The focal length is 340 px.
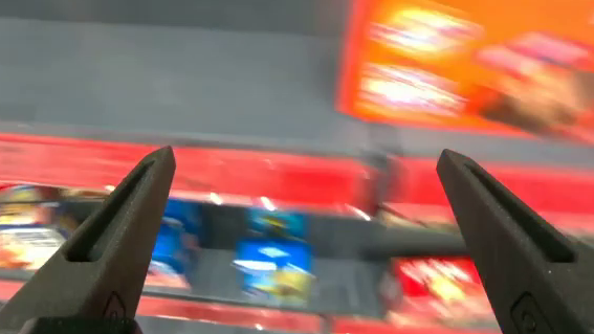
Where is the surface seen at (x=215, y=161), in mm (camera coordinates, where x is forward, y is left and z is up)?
(252, 61, 4)

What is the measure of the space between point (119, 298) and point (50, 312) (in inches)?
0.71

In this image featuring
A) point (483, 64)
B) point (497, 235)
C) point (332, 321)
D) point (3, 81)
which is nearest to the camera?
point (497, 235)

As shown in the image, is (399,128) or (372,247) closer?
(399,128)

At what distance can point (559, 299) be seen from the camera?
0.071m

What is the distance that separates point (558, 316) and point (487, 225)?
30 mm

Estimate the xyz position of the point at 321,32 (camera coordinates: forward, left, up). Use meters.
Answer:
(0.337, -0.023, 0.132)

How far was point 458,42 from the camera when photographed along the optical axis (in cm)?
22.2

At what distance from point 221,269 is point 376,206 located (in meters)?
0.417

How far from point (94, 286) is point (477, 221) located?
101 millimetres

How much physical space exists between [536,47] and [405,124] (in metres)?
0.093

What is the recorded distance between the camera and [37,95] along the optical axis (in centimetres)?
26.9

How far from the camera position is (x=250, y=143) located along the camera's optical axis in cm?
25.2

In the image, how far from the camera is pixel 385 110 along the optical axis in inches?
10.51

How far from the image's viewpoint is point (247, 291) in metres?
0.568

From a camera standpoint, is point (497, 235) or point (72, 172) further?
point (72, 172)

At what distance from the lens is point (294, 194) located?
0.877 feet

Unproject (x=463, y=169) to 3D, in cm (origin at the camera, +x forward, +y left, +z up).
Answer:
(11.3, -5.4, -0.1)

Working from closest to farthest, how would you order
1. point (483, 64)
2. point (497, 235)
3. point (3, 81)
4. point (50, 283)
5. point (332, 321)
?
point (50, 283), point (497, 235), point (483, 64), point (3, 81), point (332, 321)

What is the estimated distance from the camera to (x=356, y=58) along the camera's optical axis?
234 millimetres

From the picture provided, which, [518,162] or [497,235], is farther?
[518,162]

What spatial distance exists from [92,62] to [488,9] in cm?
31.1

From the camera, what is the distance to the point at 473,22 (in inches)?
8.34
